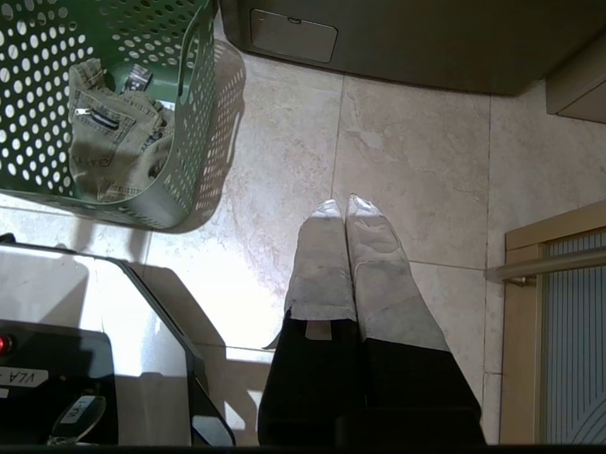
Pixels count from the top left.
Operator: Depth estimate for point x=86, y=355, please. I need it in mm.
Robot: Depth: 489 mm.
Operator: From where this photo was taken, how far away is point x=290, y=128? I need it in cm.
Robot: Roughly 85.6 cm.
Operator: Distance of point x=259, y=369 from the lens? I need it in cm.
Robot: Its depth is about 75.9 cm.
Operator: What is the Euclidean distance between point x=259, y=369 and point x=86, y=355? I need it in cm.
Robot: Around 34.4 cm.
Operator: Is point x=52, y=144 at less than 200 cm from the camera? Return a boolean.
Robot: true
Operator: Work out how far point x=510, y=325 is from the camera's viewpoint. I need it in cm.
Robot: Looks like 80.0 cm.
